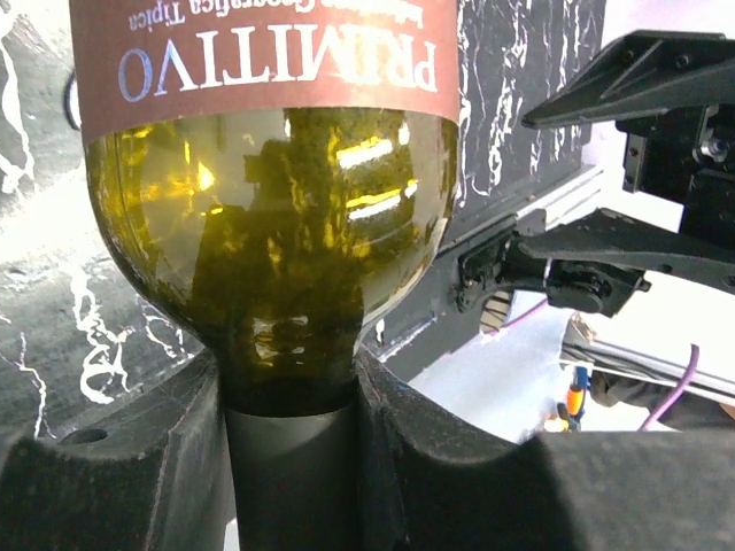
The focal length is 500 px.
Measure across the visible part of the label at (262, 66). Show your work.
True size ≈ 6.4 cm
Edges: (76, 71), (456, 62)
Size in the image = sqrt((456 - 76)^2 + (71 - 62)^2) = 380 px
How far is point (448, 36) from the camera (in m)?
0.083
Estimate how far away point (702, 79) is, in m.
0.240
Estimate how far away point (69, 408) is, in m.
0.282
